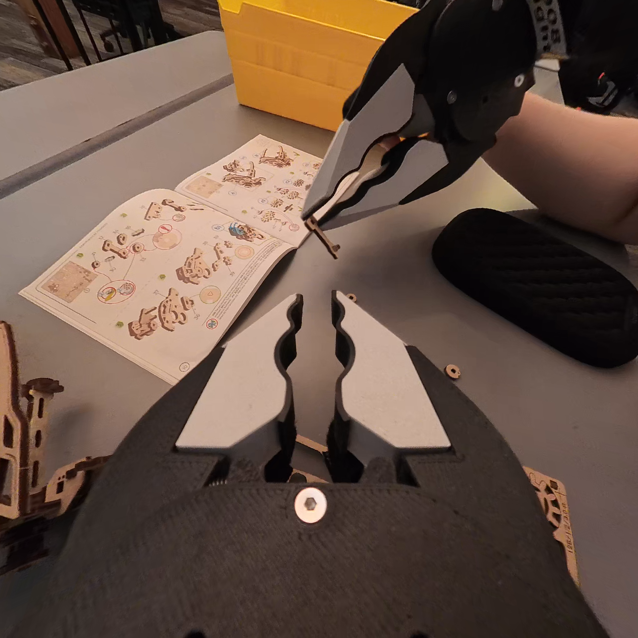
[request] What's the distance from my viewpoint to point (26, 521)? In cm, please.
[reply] Looks like 10.7 centimeters.
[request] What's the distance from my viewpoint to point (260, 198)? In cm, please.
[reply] Looks like 27.5 centimeters.
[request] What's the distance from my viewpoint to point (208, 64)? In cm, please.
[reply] Looks like 44.6 centimeters.
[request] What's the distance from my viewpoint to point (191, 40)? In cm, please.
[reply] Looks like 49.7 centimeters.
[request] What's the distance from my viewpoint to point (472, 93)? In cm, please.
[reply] Looks like 16.1 centimeters.
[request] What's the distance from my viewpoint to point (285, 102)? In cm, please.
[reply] Looks like 36.4 centimeters.
